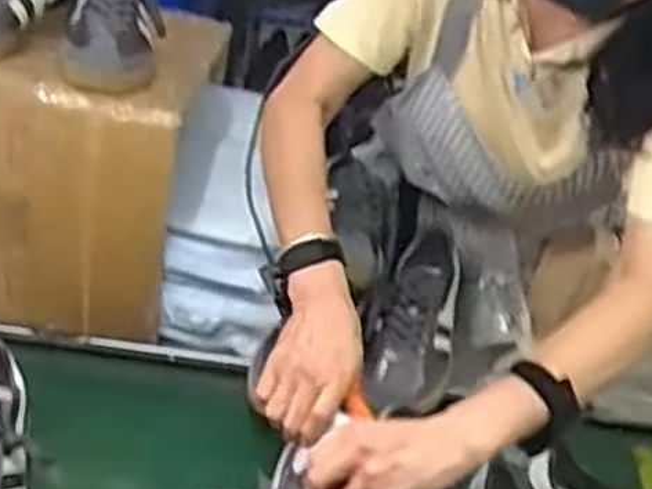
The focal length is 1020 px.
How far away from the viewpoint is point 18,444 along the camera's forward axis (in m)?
0.874

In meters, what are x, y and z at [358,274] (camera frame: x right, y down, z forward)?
(0.034, 0.031, 1.072)

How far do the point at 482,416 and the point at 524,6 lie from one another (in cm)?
36.0

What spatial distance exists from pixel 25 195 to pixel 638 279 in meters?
0.570

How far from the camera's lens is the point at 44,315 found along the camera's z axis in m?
1.061

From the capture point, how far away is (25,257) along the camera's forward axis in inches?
40.18

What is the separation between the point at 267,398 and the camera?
0.881 meters

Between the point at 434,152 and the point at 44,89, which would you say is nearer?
the point at 44,89

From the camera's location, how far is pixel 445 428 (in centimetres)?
81.3

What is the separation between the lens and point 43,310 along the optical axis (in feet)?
3.462

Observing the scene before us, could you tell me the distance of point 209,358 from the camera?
42.90 inches

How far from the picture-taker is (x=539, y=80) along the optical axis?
3.144 ft

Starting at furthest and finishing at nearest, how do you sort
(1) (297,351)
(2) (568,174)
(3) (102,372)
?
(3) (102,372) > (2) (568,174) > (1) (297,351)

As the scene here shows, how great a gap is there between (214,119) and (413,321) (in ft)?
1.198

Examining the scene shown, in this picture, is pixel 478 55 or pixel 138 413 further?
pixel 138 413

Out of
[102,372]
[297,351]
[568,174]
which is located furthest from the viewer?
[102,372]

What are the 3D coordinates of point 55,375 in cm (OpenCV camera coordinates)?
(-29.8, 14.4, 111.1)

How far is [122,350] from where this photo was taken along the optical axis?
1.085 m

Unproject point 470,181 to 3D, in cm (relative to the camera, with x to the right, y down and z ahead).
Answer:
(15.2, -6.7, 108.7)

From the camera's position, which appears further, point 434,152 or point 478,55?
point 434,152

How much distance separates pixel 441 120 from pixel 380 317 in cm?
21.8

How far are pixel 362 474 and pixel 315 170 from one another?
371 mm

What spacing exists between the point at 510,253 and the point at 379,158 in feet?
0.613
